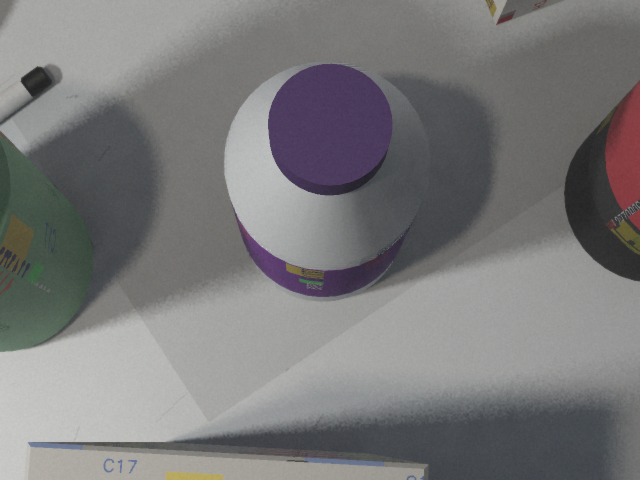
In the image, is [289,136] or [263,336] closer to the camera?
[289,136]

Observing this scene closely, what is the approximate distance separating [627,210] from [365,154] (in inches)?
4.22

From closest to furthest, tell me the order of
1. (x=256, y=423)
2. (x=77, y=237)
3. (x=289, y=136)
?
1. (x=289, y=136)
2. (x=77, y=237)
3. (x=256, y=423)

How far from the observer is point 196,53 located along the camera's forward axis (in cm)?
45.7

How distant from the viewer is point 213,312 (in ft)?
1.455

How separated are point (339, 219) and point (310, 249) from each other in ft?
0.049

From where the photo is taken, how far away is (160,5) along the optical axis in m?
0.460

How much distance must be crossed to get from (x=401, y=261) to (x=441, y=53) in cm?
7.5

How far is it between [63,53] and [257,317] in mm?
115

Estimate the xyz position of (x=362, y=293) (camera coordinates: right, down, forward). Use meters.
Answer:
(0.015, 0.018, 0.445)

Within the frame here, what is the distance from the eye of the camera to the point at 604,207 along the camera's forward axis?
0.402 metres

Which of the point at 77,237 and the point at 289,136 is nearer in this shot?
the point at 289,136

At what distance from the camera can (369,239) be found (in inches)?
13.60

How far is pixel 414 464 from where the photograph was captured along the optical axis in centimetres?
22.1

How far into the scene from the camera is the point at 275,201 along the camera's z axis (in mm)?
337

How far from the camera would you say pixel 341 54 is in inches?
18.03

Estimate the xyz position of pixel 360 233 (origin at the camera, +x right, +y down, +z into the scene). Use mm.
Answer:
(11, -2, 342)

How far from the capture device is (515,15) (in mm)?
457

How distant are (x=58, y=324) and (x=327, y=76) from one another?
0.158m

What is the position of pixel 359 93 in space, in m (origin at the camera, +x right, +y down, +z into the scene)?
(0.010, -0.035, 0.314)

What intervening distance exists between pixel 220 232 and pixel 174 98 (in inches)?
1.98

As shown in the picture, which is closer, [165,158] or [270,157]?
[270,157]

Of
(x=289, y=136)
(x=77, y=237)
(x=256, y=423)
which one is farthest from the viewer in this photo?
(x=256, y=423)
